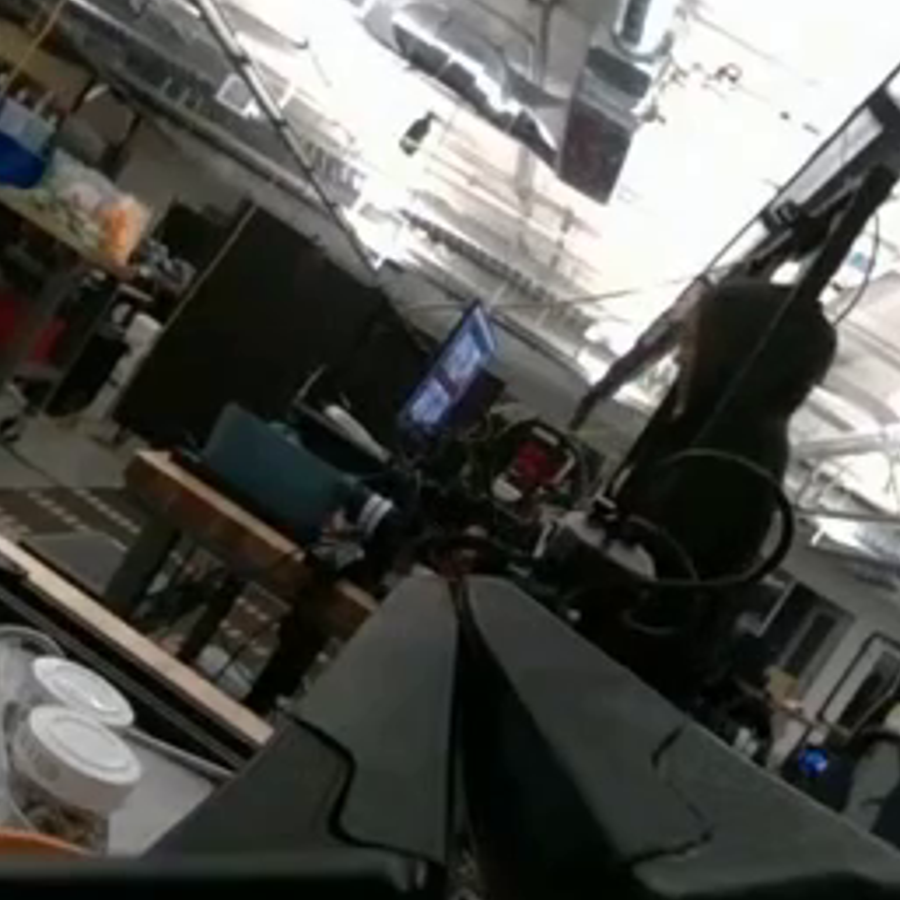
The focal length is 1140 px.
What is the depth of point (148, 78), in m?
5.019
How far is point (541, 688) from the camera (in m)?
0.079
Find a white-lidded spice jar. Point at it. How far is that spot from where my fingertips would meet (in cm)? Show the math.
Where the fingertips would meet: at (462, 635), depth: about 11.0 cm
White-lidded spice jar: at (75, 765), depth: about 38.0 cm
Forward = object depth - fingertip depth = 38.0 - 11.0 = 27.0 cm
Right of the fingertips: about -10.5 cm
Down from the fingertips: about 9.1 cm
Total distance = sqrt(forward^2 + right^2 + down^2) = sqrt(27.0^2 + (-10.5)^2 + 9.1^2) = 30.4 cm
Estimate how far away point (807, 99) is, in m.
3.731
